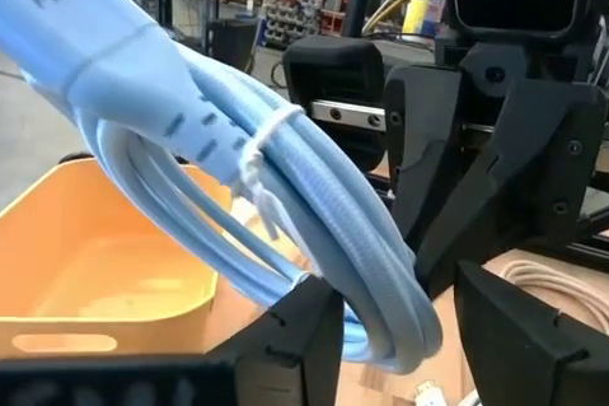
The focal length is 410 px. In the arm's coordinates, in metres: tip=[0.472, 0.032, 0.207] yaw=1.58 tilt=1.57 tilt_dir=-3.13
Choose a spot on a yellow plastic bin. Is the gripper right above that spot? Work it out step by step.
Yellow plastic bin: at (80, 284)
Where the gripper would land: (404, 277)
Error right in the image ≈ -0.214 m
Error up in the image ≈ 0.191 m
Image right, in the arm's axes = (cos(yaw), sin(yaw)) = (cos(1.58), sin(1.58)) = (-0.009, 1.000)
Image up, in the arm's axes = (-sin(yaw), cos(yaw)) = (-1.000, -0.009)
Move = error right * image right + error up * image up = -0.214 * (-0.009, 1.000) + 0.191 * (-1.000, -0.009) = (-0.189, -0.216) m
Target = tip + move = (0.472, 0.032) + (-0.189, -0.216) = (0.283, -0.184) m
Length of the move = sqrt((-0.189)^2 + (-0.216)^2) = 0.287 m
Lined up (within 0.02 m)? 0.287 >= 0.02, so no
